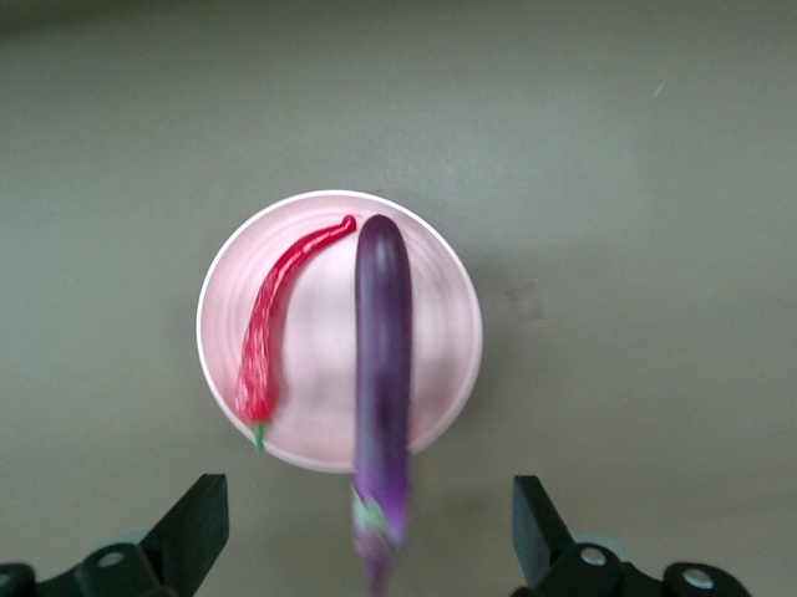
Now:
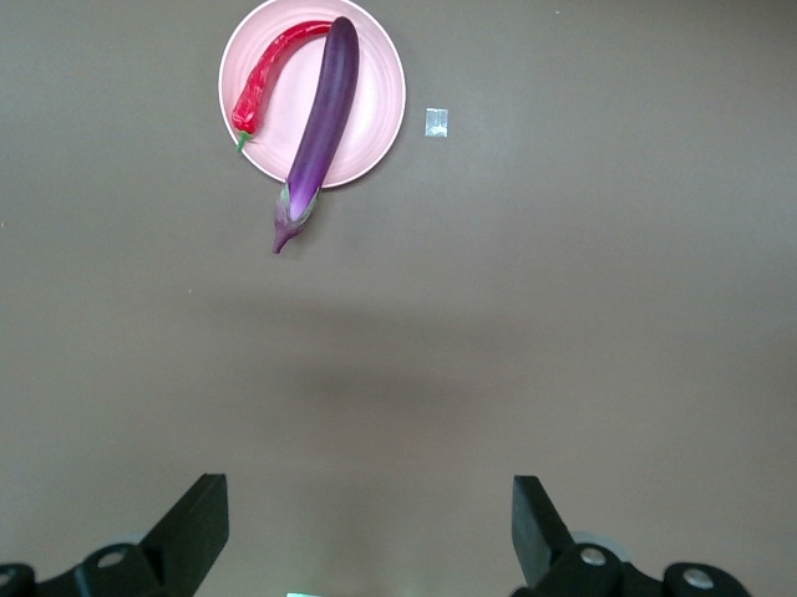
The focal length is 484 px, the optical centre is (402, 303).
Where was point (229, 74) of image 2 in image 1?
[213, 348]
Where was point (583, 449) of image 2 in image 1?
out of view
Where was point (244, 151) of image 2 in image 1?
[267, 443]
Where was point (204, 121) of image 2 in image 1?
[201, 408]
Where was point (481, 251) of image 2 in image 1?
[651, 465]
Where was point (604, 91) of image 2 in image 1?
[773, 179]
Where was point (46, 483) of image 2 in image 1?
out of view
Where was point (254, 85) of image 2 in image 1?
[254, 356]
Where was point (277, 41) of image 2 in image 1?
[267, 284]
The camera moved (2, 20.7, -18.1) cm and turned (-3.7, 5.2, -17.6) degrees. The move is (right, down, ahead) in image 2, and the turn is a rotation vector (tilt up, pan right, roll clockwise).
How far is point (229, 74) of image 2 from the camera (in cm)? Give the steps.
Match in image 1: (213, 348)
Lens distortion: small
Without the rotation = (213, 348) rotated by (3.7, -5.2, 17.6) degrees = (161, 250)
Shift in y = 250 − 74 = 176 px
Pixels from centre = 250 − 303 = -53 px
Depth = (focal length × move down − pixels from centre × move ahead) / shift = (484 × 20.7 − (-53) × (-18.1)) / 176 = (10018.8 − 959.3) / 176 = 9059.5 / 176 = 51.5 cm
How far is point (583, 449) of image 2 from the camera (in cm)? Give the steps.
Match in image 1: out of view, so can't triangulate
Depth ≈ 62.0 cm
